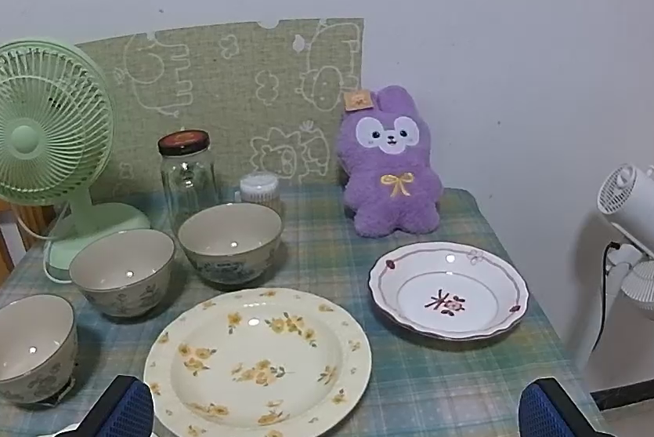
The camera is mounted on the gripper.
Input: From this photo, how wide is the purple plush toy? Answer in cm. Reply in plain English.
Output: About 11.8 centimeters across.
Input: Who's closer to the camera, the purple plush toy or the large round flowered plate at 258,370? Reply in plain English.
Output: Pretty sure it's the large round flowered plate.
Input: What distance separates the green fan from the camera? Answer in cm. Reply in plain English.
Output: It's about 45.5 centimeters away.
